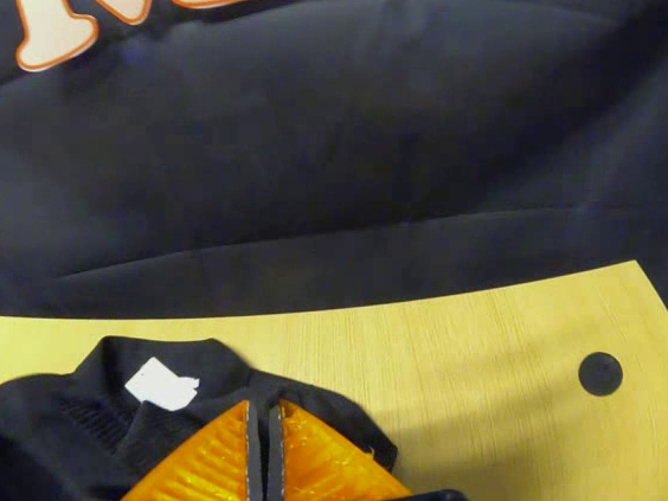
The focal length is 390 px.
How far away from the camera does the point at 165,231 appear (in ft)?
1.761

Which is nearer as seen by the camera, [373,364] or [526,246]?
[373,364]

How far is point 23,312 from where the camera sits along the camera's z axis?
25.25 inches

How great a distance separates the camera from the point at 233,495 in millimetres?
79

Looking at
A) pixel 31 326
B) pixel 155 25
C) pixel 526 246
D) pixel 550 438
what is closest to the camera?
pixel 550 438

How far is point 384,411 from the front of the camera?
0.313 metres

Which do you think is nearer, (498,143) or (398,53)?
(398,53)

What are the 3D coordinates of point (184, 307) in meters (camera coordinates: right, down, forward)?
(-0.262, 0.114, 0.650)

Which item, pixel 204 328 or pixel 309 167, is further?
pixel 309 167

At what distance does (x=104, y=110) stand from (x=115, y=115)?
0.055 ft

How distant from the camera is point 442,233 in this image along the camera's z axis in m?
0.584

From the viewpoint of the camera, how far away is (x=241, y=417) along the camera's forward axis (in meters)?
0.123

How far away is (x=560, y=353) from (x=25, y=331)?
67.7cm

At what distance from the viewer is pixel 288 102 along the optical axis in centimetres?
42.7

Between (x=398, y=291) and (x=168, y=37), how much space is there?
1.803 ft

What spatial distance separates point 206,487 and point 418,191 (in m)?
0.499

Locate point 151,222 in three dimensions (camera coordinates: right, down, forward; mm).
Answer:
(-262, -50, 523)

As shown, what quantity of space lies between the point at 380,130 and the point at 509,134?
0.595 ft

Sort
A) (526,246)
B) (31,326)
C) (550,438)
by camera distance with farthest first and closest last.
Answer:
(526,246) → (31,326) → (550,438)

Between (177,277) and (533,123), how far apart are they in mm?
603

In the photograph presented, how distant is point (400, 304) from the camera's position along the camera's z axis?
0.413 m

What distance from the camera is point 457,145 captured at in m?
0.480

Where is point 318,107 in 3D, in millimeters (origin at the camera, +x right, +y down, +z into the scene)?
(-12, -191, 434)
